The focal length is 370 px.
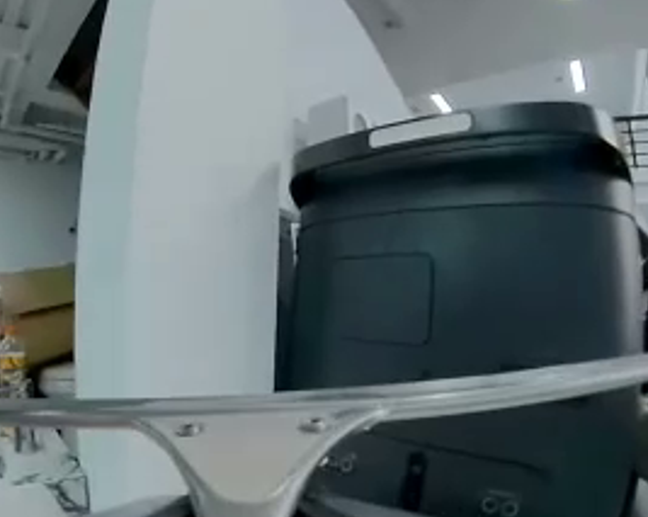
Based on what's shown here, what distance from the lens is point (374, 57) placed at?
9.727ft

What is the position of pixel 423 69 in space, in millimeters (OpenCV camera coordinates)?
(1566, -2872, 5461)

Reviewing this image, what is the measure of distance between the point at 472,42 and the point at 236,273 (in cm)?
594.9

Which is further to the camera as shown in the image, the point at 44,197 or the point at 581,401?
the point at 44,197

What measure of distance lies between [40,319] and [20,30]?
199.4 cm

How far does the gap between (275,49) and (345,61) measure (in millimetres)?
2286

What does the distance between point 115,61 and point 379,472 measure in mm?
687

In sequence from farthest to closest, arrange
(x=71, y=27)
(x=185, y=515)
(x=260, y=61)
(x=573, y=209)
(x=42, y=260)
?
(x=42, y=260) > (x=71, y=27) > (x=260, y=61) > (x=573, y=209) > (x=185, y=515)

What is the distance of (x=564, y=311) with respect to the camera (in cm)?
39.7

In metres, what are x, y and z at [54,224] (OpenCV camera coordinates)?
(-2.629, -0.420, 3.038)

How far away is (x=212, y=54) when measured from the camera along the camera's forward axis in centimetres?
46.2

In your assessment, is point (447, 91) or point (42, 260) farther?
point (447, 91)

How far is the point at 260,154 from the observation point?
52.7 centimetres

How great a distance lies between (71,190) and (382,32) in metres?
5.09

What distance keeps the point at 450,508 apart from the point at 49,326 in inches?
62.88

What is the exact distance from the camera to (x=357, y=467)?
0.48 metres

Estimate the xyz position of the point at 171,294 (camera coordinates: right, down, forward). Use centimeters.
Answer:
(-17.4, 3.9, 39.3)

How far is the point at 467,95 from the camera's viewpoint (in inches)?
213.77

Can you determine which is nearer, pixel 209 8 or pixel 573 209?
pixel 573 209

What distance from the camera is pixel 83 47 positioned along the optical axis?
208.2 cm

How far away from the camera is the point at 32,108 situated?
241.8cm

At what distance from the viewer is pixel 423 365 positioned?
0.46 meters

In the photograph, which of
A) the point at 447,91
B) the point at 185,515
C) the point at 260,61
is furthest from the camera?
the point at 447,91
